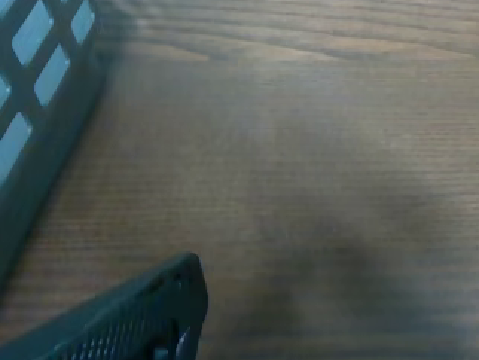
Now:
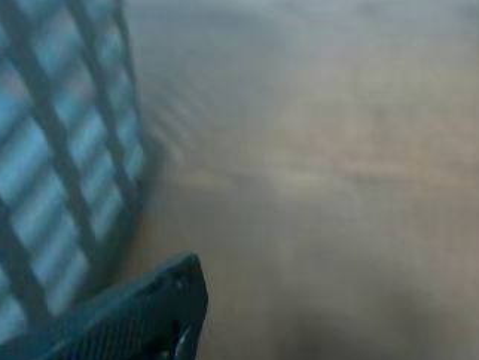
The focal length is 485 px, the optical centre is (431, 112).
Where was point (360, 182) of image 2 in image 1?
[346, 60]
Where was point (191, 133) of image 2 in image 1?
[156, 2]
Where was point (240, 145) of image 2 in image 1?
[212, 17]
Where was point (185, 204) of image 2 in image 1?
[152, 78]
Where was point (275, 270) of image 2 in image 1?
[254, 149]
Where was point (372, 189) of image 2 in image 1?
[359, 69]
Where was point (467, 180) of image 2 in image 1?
[463, 63]
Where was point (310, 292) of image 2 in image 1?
[291, 172]
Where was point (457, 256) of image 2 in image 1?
[449, 140]
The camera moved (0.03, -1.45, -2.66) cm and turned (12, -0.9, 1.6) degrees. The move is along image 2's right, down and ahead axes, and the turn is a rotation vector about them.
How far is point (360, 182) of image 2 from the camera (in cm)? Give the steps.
Match in image 1: (346, 60)
Lens distortion: small
Corrected for the turn = (346, 60) rotated by (-12, 0.9, -1.6) degrees = (354, 164)
Disparity in y = 164 − 182 = -18 px
Pixels from centre = 164 − 112 = 52 px
Depth = (focal length × move down − pixels from centre × move ahead) ÷ disparity = (485 × (-1.45) − 52 × (-2.66)) ÷ (-18) = (-703.25 − (-138.32)) ÷ (-18) = -564.93 ÷ (-18) = 31.4 cm
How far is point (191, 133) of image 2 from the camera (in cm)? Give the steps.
Match in image 1: (156, 2)
Lens distortion: small
Corrected for the turn = (156, 2) rotated by (-12, 0.9, -1.6) degrees = (171, 113)
Disparity in x = 171 − 191 = -20 px
Pixels from centre = 171 − 431 = -260 px
Depth = (focal length × move right − pixels from centre × move ahead) ÷ disparity = (485 × 0.03 − (-260) × (-2.66)) ÷ (-20) = (14.55 − 691.6) ÷ (-20) = -677.05 ÷ (-20) = 33.9 cm
